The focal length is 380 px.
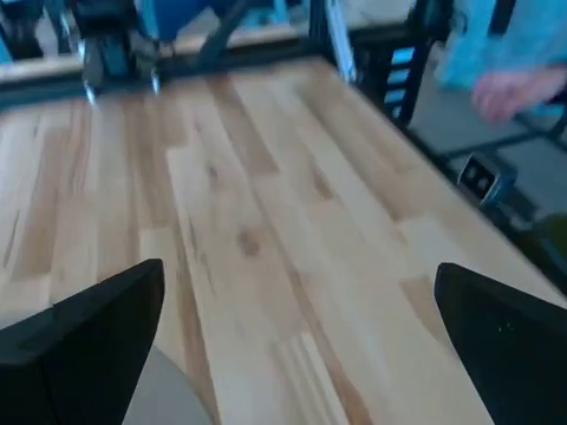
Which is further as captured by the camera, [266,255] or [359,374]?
[266,255]

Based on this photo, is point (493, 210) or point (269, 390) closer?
point (269, 390)

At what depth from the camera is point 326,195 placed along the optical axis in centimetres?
44.2

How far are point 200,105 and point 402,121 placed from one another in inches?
11.91

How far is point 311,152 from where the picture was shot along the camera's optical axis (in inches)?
19.68

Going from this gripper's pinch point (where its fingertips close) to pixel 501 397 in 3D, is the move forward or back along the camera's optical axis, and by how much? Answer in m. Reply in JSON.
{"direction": "back", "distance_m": 0.027}

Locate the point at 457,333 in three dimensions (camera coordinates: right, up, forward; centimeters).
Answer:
(4.4, -3.1, 9.8)

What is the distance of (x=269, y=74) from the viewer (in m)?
0.66

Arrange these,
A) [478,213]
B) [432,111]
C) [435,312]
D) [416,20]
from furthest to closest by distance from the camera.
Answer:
[432,111], [416,20], [478,213], [435,312]

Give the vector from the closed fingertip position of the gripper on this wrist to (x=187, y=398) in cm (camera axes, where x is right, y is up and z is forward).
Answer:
(-8.0, -12.0, 17.4)

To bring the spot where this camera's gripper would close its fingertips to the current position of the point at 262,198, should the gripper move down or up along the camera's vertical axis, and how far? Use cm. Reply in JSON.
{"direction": "up", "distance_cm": 3.6}

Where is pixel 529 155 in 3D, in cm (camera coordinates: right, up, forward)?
(106.4, 24.7, 167.2)

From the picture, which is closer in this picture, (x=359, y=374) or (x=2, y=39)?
(x=359, y=374)

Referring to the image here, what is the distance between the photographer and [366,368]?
11.83 inches

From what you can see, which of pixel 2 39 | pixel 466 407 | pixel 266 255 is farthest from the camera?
pixel 2 39

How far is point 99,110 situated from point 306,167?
346mm

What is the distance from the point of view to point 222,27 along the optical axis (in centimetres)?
63.2

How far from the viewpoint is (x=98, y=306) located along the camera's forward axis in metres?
0.07

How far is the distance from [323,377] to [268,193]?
219mm

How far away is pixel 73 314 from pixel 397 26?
0.81 meters

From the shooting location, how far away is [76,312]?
7.1 cm

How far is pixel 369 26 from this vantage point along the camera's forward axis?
74.1cm

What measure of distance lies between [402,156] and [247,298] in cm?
27.8

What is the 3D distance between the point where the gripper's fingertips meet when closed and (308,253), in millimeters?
275

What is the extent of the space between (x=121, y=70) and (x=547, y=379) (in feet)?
2.25

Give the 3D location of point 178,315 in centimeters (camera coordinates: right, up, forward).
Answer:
(-9.3, -9.1, 33.4)

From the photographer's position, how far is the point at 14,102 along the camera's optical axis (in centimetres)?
59.7
